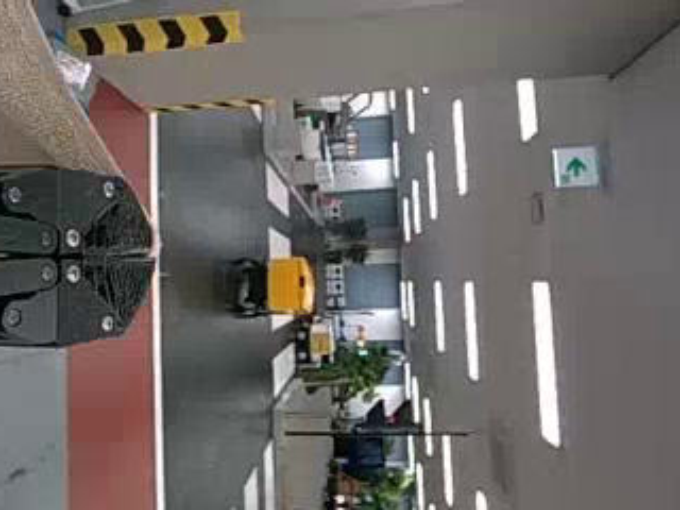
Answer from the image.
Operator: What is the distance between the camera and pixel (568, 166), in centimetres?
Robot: About 272.2 cm.
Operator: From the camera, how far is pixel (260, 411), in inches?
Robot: About 213.3 in.
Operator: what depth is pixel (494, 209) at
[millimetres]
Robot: About 4936 mm.
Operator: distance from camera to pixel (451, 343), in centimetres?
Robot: About 740.8 cm.
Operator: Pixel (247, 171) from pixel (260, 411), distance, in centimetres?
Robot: About 284.6 cm.
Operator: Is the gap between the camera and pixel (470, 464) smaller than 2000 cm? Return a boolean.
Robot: True
